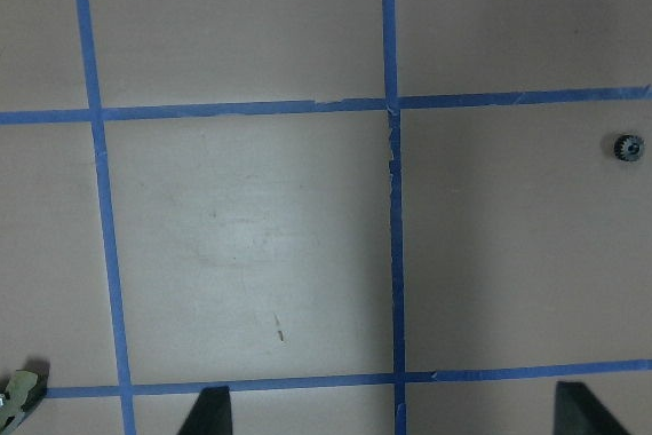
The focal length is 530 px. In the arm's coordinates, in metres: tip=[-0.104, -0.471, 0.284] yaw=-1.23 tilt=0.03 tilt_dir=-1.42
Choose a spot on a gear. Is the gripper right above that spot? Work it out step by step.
Gear: at (628, 145)
Going straight down, the gripper lands at: (356, 232)
Error right in the picture: about 0.223 m
Error up in the picture: about 0.066 m
Picture right, in the arm's axes = (cos(yaw), sin(yaw)) = (cos(-1.23), sin(-1.23)) = (0.334, -0.942)
Picture up, in the arm's axes = (-sin(yaw), cos(yaw)) = (0.942, 0.334)
Move = error right * picture right + error up * picture up = 0.223 * (0.334, -0.942) + 0.066 * (0.942, 0.334) = (0.137, -0.188) m
New position = tip + move = (-0.104, -0.471) + (0.137, -0.188) = (0.033, -0.659) m
Length of the move = sqrt(0.137^2 + (-0.188)^2) = 0.233 m
Lined up (within 0.02 m)? 0.233 >= 0.02, so no
